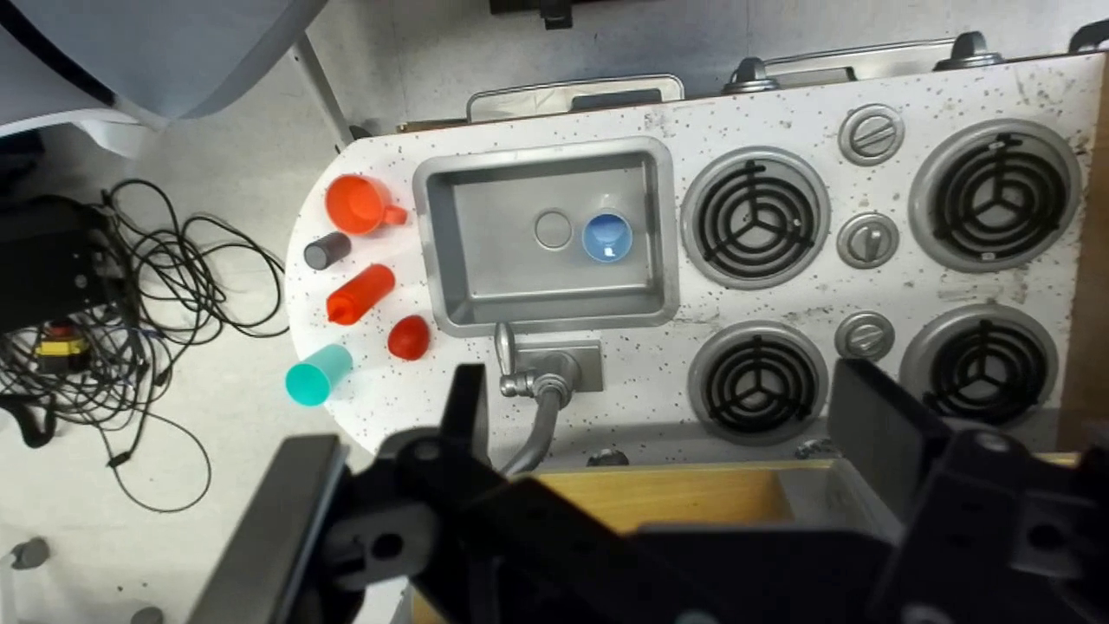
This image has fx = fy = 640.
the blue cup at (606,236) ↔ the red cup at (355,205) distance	0.240m
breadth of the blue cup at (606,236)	0.047m
